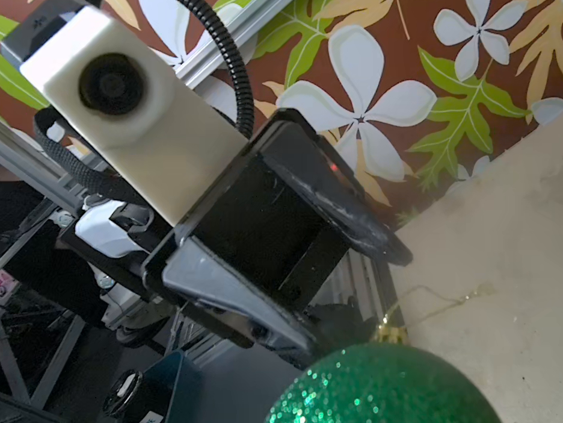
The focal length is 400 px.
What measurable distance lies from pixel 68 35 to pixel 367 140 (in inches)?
23.37

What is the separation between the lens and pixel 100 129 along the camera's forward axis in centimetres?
15.9

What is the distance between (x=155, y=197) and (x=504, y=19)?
0.638 m

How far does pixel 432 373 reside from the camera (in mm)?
72

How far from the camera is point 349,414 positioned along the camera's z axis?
0.227 feet

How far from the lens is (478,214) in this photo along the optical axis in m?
0.605

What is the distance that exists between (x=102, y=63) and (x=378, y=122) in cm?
58.2

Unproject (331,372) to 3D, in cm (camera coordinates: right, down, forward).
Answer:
(1.0, 2.9, 7.8)

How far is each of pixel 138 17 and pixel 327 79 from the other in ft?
0.871

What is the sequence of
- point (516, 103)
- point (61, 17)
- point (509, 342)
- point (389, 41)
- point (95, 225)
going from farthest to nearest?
point (516, 103) → point (389, 41) → point (509, 342) → point (95, 225) → point (61, 17)

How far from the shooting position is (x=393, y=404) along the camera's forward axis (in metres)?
0.068

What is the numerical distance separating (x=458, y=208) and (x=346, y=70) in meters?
0.283

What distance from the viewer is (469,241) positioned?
583 millimetres

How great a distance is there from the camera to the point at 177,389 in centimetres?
80.7

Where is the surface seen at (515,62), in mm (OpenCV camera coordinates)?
(396, -236, 622)

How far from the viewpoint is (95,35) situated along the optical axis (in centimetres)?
14.9

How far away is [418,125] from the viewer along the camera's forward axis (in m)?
0.682

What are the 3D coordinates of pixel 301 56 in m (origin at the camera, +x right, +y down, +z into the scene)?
(0.036, -0.218, 0.632)

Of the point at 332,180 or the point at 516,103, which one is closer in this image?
the point at 332,180

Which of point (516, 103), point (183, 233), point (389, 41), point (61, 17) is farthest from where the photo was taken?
point (516, 103)

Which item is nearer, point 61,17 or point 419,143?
point 61,17

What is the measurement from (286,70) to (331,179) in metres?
0.517
